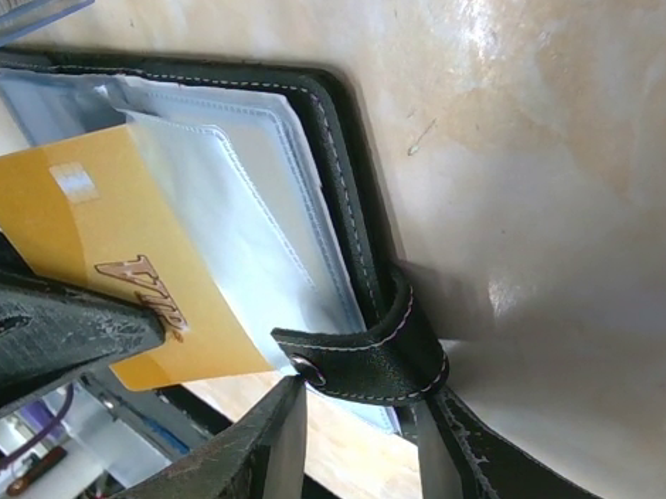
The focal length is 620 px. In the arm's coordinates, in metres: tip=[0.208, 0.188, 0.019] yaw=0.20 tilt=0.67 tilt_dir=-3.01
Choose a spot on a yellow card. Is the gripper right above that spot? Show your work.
Yellow card: at (71, 197)
Where the gripper would land: (362, 386)
Error right in the picture ≈ -0.082 m
Error up in the picture ≈ 0.026 m
Picture right, in the arm's axes = (cos(yaw), sin(yaw)) = (cos(0.20), sin(0.20)) = (0.980, 0.199)
Picture up, in the arm's axes = (-sin(yaw), cos(yaw)) = (-0.199, 0.980)
Move = error right × picture right + error up × picture up = -0.082 × (0.980, 0.199) + 0.026 × (-0.199, 0.980) = (-0.086, 0.009) m
Goal = tip + move = (0.208, 0.188) + (-0.086, 0.009) = (0.122, 0.197) m
Distance to move = √((-0.086)² + 0.009²) = 0.086 m
Lined up (within 0.02 m)? 0.086 ≥ 0.02, so no
